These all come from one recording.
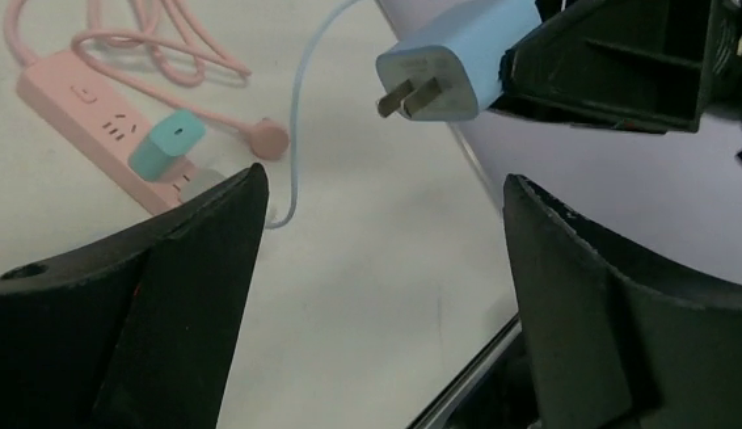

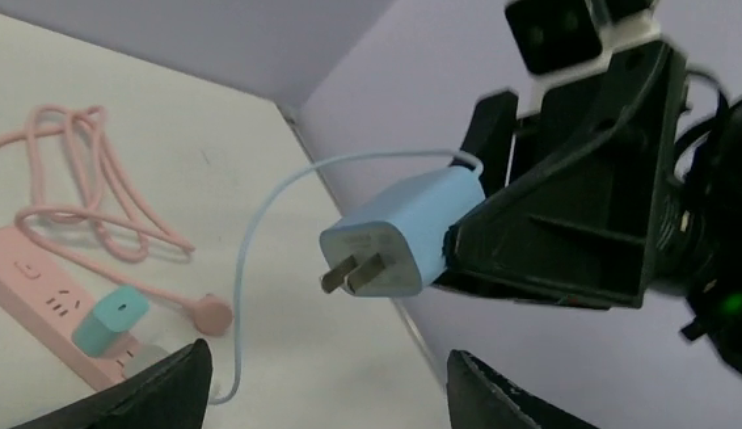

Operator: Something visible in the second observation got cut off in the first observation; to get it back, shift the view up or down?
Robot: Up.
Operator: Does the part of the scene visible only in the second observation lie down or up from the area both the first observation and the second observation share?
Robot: Up.
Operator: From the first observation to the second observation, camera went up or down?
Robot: Up.
